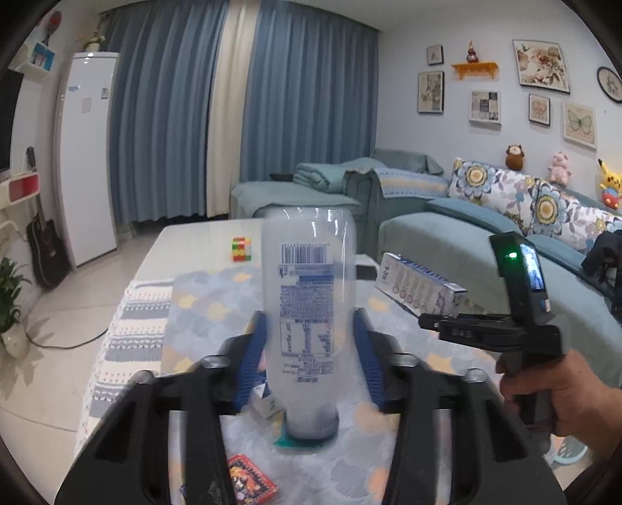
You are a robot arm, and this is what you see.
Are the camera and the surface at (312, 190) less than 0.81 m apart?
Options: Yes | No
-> No
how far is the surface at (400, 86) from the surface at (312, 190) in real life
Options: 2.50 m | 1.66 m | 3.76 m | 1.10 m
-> 1.66 m
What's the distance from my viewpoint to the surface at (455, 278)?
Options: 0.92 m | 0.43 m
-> 0.92 m
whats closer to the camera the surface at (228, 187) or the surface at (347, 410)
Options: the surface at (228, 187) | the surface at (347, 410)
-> the surface at (347, 410)
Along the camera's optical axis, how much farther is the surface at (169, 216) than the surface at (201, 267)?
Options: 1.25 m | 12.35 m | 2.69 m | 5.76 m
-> 1.25 m
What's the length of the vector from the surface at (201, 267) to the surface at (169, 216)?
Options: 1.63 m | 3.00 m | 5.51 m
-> 1.63 m
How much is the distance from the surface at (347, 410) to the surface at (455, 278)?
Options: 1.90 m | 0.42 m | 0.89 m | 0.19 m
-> 0.89 m
